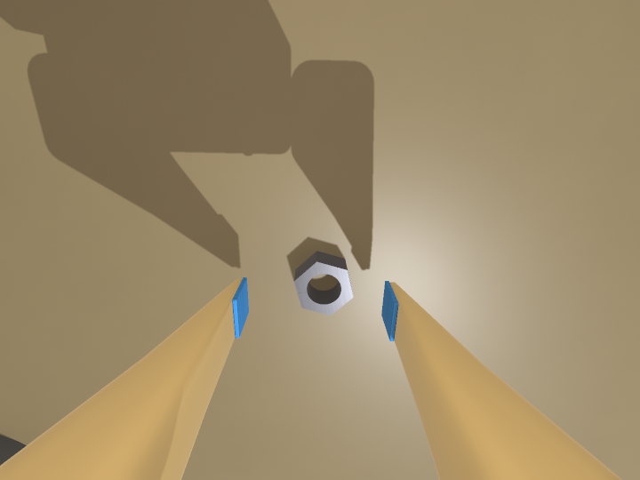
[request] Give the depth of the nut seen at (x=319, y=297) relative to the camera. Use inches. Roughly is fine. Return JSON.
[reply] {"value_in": 6}
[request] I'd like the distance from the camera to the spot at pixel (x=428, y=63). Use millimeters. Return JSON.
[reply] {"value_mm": 131}
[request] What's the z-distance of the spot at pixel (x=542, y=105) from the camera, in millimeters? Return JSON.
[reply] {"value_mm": 137}
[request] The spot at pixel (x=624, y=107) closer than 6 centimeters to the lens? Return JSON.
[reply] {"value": false}
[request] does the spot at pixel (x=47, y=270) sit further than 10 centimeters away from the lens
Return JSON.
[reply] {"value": true}
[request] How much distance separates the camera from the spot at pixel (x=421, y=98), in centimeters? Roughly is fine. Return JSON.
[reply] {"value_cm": 14}
